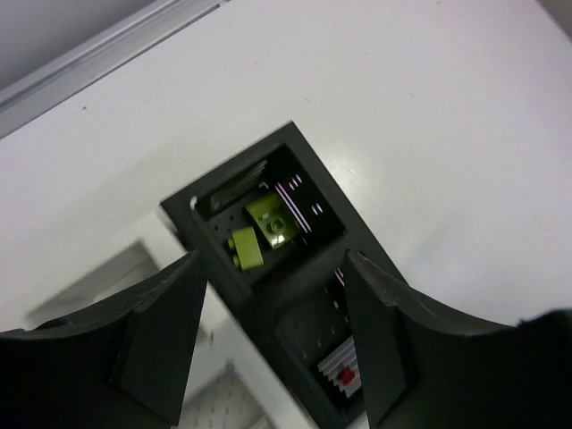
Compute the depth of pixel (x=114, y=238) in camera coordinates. Around 8.1 inches.
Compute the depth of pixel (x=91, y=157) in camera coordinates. Around 13.1 inches.
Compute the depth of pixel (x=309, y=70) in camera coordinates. Around 15.8 inches.
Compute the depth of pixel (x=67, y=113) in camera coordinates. Around 13.2 inches.
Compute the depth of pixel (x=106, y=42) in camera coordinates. Around 14.0 inches.
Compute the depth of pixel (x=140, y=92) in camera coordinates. Around 13.9 inches.
